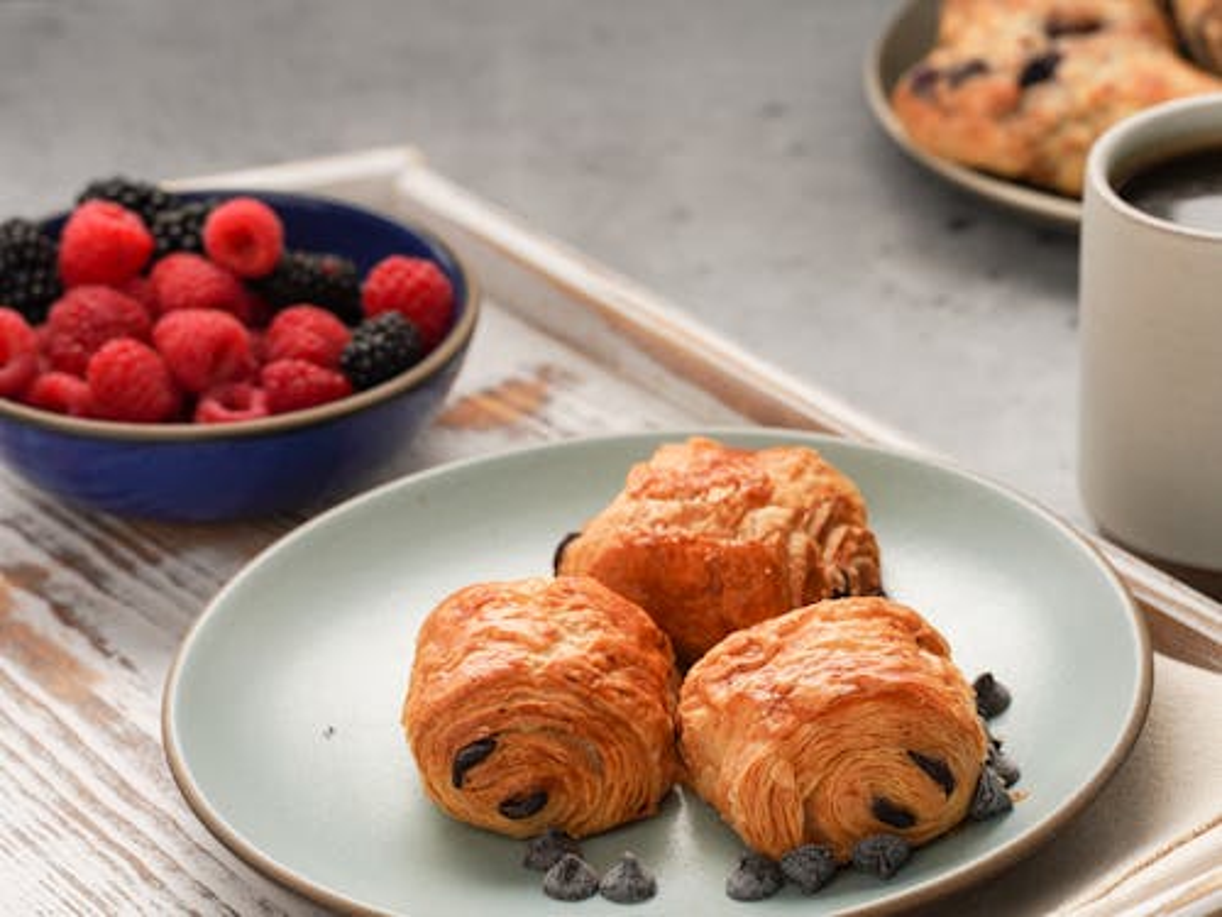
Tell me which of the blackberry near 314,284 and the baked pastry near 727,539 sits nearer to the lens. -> The baked pastry
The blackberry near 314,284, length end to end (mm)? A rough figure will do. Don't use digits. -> Twenty-seven millimetres
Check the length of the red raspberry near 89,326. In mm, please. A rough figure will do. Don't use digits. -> Twenty-six millimetres
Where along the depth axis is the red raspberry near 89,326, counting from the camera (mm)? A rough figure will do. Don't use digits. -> Seven hundred eighty-five millimetres
